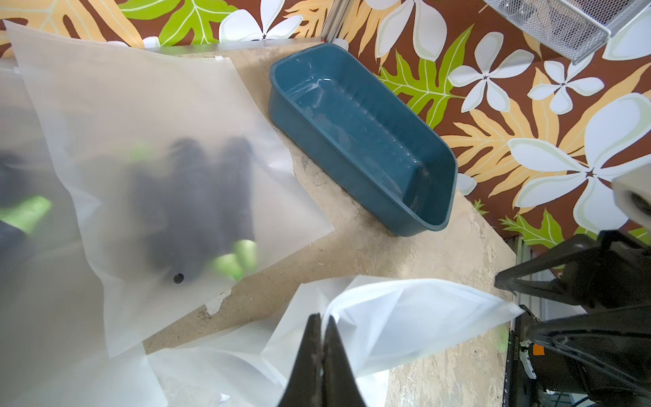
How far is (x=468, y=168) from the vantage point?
1.972ft

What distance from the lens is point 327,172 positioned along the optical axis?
1.225 feet

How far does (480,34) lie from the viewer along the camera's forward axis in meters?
0.469

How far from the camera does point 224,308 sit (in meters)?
0.234

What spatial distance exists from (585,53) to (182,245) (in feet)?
1.807

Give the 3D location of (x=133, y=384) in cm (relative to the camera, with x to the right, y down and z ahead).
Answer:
(-15.1, 13.8, 18.1)

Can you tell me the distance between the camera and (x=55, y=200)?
0.191 meters

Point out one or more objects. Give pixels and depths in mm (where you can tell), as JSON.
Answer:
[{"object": "frosted zip-top bag", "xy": [405, 317]}, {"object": "blue tub", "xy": [352, 123], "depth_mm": 484}]

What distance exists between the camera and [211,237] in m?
0.227

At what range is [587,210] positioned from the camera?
1.595 feet

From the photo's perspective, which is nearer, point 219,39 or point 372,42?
point 219,39

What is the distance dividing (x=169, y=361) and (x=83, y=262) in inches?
4.14

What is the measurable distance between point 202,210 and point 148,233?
0.049 metres

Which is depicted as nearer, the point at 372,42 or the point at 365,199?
the point at 365,199

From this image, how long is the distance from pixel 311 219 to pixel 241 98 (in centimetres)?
22.6

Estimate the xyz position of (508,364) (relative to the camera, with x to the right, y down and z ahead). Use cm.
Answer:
(30.6, 25.4, 37.6)

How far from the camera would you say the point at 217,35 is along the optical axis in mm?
439

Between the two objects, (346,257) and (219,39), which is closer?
(346,257)
